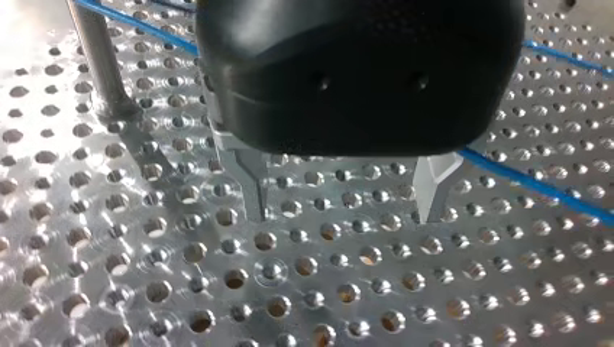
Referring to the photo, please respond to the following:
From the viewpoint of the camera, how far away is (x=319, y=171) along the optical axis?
0.679ft

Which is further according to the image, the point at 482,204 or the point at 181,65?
the point at 181,65

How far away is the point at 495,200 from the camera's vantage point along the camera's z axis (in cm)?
21.2

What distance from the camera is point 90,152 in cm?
19.6

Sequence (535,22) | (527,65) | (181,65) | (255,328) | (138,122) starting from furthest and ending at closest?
(535,22)
(527,65)
(181,65)
(138,122)
(255,328)

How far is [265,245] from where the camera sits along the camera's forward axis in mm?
186

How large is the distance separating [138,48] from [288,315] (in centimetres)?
16.6

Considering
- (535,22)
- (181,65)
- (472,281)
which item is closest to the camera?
(472,281)

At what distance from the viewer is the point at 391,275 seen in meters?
0.18

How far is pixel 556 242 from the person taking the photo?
203mm

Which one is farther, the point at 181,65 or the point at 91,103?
the point at 181,65

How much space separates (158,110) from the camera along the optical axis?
214mm

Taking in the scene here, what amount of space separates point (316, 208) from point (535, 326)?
101 millimetres

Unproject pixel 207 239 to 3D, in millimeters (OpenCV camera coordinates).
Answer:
(-43, 21, 180)

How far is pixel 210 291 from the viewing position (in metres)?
0.17

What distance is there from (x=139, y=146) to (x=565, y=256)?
19.9 cm

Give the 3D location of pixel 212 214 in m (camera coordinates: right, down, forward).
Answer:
(-0.042, 0.012, 0.186)

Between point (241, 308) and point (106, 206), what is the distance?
0.234ft

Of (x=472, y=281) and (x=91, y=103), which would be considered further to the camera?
(x=91, y=103)

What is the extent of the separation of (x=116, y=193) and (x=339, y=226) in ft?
0.31

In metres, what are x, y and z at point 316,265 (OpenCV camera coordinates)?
(0.002, 0.032, 0.180)

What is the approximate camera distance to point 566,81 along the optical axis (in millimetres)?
272

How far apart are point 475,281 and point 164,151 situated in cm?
14.8
